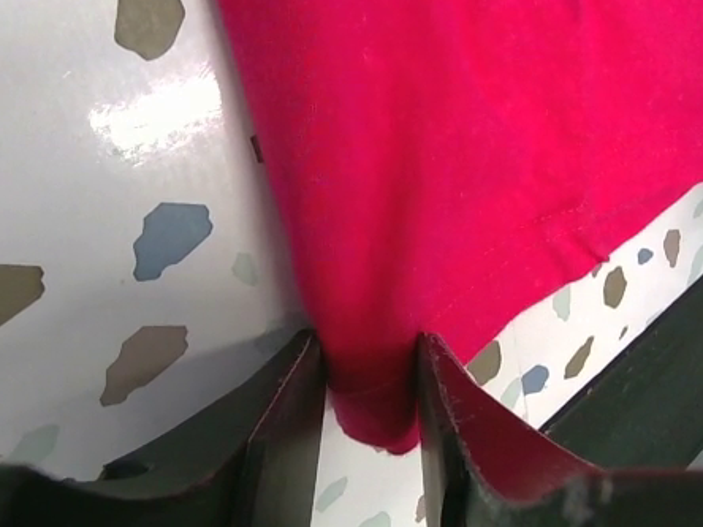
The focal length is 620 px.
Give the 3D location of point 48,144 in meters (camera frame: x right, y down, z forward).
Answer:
(-0.051, -0.020, 0.107)

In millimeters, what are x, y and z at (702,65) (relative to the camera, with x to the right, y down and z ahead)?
(123, -69, 203)

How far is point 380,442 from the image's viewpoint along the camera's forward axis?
160mm

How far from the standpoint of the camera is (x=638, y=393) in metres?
0.265

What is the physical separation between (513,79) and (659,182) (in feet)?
0.287

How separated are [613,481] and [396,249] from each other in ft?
0.369

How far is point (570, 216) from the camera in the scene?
0.571 ft

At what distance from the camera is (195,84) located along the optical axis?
11.8 centimetres

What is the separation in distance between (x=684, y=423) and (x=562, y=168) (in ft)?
0.670

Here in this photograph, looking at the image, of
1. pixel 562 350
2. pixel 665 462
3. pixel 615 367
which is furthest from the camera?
pixel 665 462

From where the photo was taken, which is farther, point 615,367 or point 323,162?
point 615,367

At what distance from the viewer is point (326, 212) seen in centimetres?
13.3

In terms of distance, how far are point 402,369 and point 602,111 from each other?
0.100m

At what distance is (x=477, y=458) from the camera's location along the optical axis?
0.075 meters

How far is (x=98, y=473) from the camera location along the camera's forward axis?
0.133 meters

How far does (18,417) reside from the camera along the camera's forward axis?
120 mm

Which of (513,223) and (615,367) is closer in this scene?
(513,223)
